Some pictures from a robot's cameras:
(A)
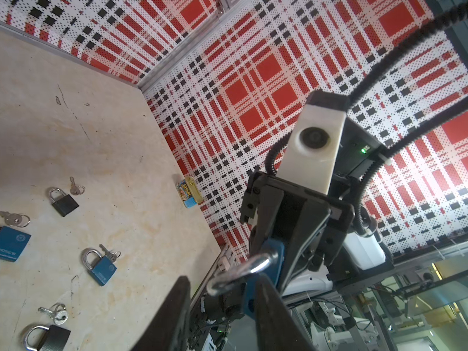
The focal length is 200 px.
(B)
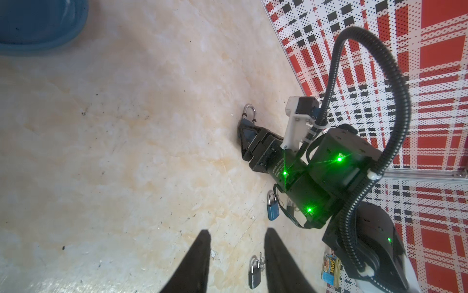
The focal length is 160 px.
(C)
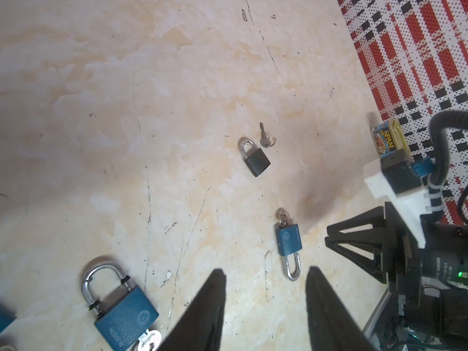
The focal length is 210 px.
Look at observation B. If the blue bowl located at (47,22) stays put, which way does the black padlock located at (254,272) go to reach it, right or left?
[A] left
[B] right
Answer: [A] left
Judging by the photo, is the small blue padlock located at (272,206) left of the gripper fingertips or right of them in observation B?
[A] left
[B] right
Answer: [B] right
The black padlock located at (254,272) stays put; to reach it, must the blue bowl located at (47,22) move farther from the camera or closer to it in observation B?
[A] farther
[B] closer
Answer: [A] farther
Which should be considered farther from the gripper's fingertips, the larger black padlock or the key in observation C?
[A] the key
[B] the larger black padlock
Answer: [A] the key
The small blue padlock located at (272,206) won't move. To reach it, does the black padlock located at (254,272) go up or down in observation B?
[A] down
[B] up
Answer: [B] up
